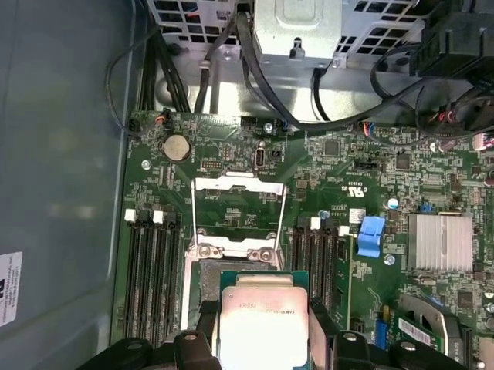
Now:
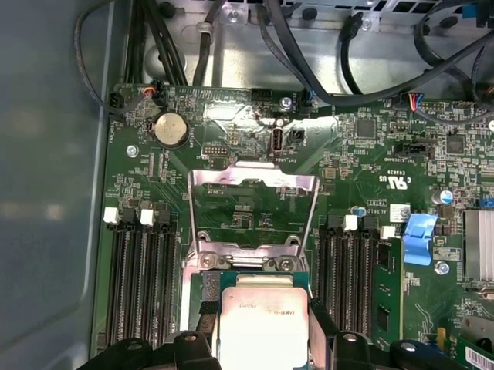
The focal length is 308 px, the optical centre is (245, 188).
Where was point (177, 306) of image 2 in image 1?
[180, 286]
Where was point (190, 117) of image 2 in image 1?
[192, 138]
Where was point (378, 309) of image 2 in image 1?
[337, 290]
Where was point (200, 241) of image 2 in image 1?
[199, 235]
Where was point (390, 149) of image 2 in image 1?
[351, 165]
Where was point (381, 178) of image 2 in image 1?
[343, 188]
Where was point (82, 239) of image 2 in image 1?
[107, 233]
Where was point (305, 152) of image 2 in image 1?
[283, 166]
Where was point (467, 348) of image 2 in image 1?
[399, 318]
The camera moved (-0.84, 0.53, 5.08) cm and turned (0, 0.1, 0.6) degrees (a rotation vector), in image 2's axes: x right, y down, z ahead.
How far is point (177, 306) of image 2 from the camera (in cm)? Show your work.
In image 1: (180, 286)
Lens distortion: small
Without the rotation = (180, 286) rotated by (0, -0.1, -0.6) degrees = (180, 287)
Disparity in y = 287 − 306 = -19 px
Pixels from centre = 287 − 188 = 99 px
Depth = (focal length × move down − pixels from centre × move ahead) ÷ disparity = (308 × 0.53 − 99 × 5.08) ÷ (-19) = (163.24 − 502.92) ÷ (-19) = -339.68 ÷ (-19) = 17.9 cm
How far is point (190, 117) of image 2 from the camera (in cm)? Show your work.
In image 1: (192, 138)
Lens distortion: small
Without the rotation = (192, 138) rotated by (0, -0.1, -0.6) degrees = (191, 139)
Disparity in y = 139 − 117 = 22 px
Pixels from centre = 139 − 188 = -49 px
Depth = (focal length × move down − pixels from centre × move ahead) ÷ disparity = (308 × 0.53 − (-49) × 5.08) ÷ 22 = (163.24 − (-248.92)) ÷ 22 = 412.16 ÷ 22 = 18.7 cm
